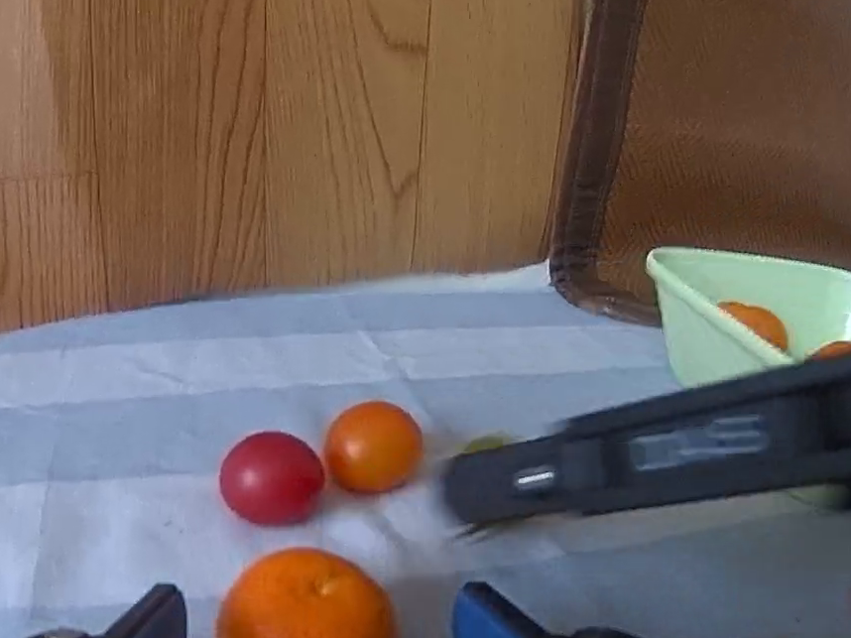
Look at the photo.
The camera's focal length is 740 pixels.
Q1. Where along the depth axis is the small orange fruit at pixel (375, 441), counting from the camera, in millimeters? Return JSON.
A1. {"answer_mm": 231}

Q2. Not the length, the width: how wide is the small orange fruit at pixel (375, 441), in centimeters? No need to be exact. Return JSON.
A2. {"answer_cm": 3}

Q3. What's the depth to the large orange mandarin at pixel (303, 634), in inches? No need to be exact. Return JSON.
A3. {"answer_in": 6}

